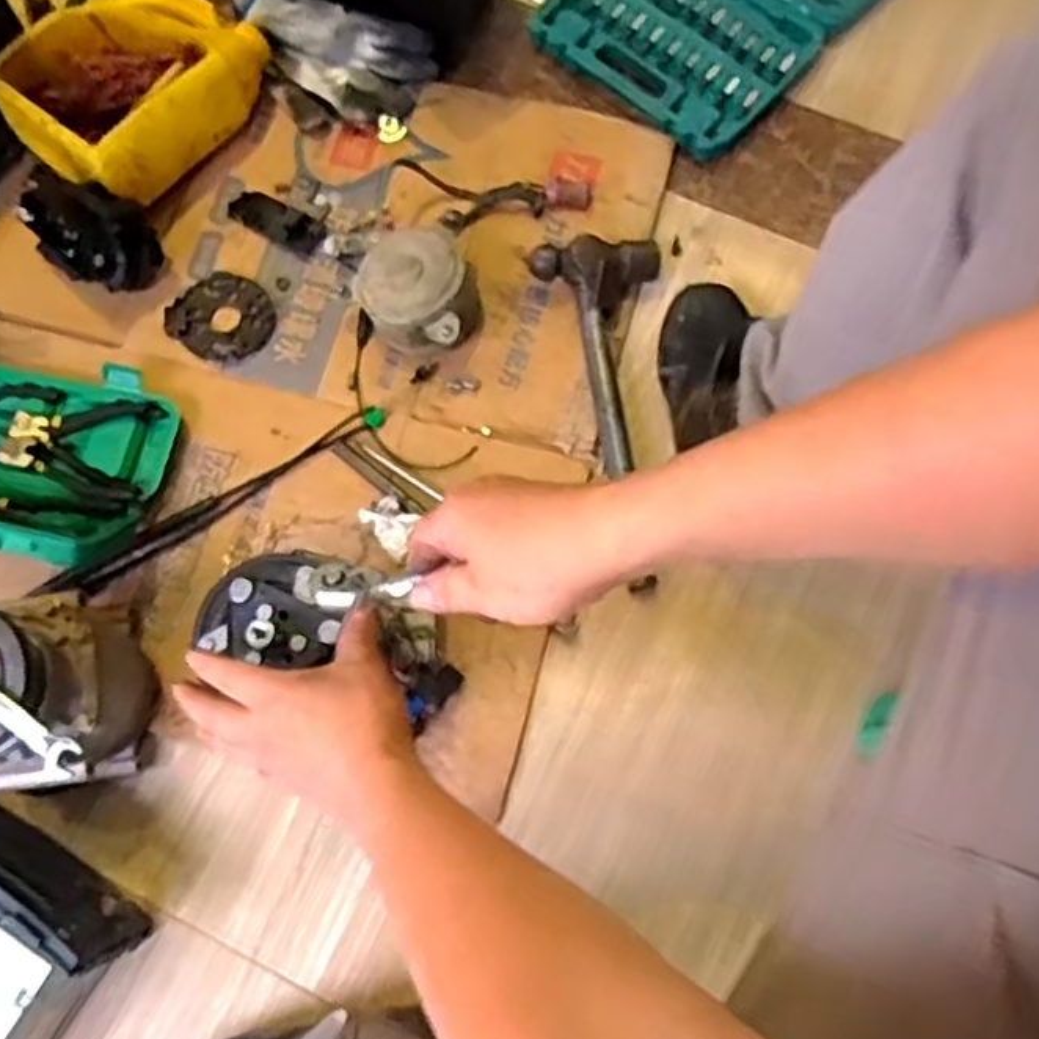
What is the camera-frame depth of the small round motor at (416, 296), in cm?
86.0
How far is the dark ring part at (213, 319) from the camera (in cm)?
89.3
